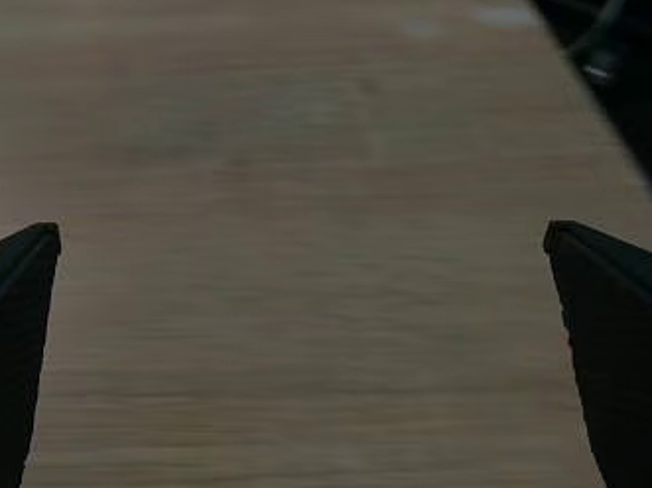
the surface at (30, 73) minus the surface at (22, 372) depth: 24.3 cm.
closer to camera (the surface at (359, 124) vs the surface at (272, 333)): The surface at (272, 333).
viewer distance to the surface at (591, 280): 10.3 cm.
